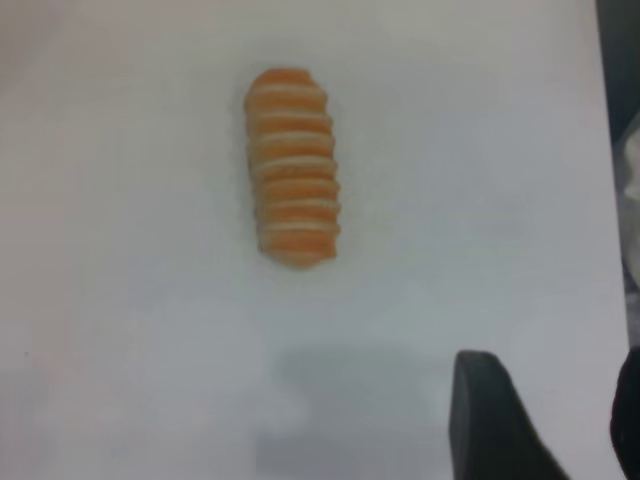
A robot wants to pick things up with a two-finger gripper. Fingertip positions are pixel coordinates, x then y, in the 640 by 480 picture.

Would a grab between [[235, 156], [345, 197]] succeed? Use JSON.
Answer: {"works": true}

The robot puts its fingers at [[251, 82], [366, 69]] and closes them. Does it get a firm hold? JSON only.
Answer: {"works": false, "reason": "off_balance"}

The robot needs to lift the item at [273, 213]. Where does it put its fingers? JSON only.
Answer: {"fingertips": [[233, 173], [348, 167]]}

